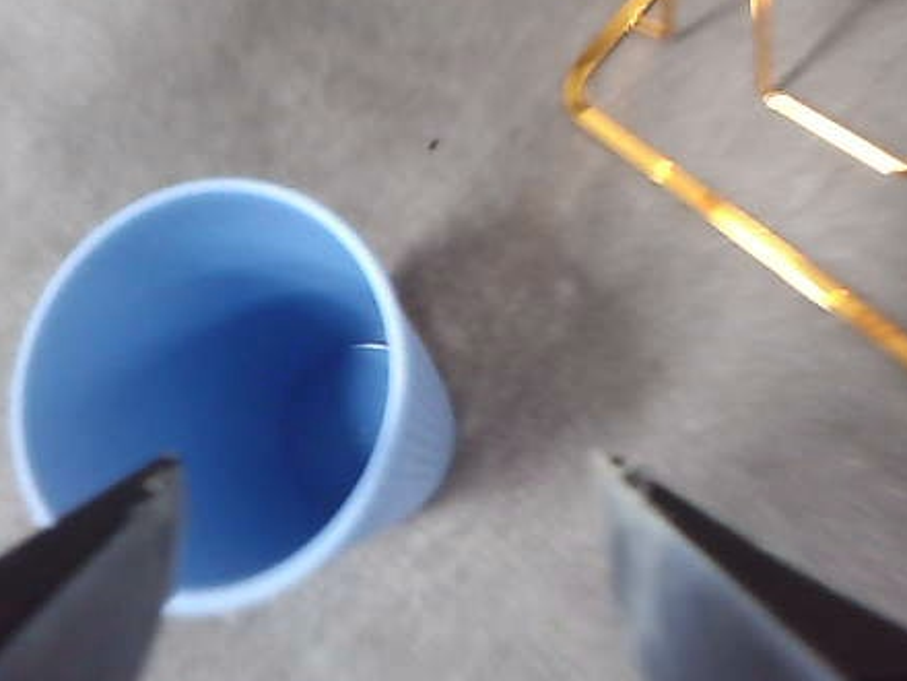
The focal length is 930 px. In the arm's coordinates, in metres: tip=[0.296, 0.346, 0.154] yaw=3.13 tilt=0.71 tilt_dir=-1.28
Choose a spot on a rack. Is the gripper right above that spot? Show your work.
Rack: at (800, 118)
Where the gripper would land: (522, 532)
Gap right in the image ~ 0.083 m
Gap up in the image ~ 0.113 m
Image right, in the arm's axes = (cos(yaw), sin(yaw)) = (cos(3.13), sin(3.13)) = (-1.000, 0.012)
Image up, in the arm's axes = (-sin(yaw), cos(yaw)) = (-0.012, -1.000)
Move = gap right * image right + gap up * image up = 0.083 * (-1.000, 0.012) + 0.113 * (-0.012, -1.000) = (-0.084, -0.112) m
Target = tip + move = (0.296, 0.346) + (-0.084, -0.112) = (0.212, 0.234) m
Distance to move = sqrt((-0.084)**2 + (-0.112)**2) = 0.140 m
Lined up (within 0.02 m)? 0.140 >= 0.02, so no
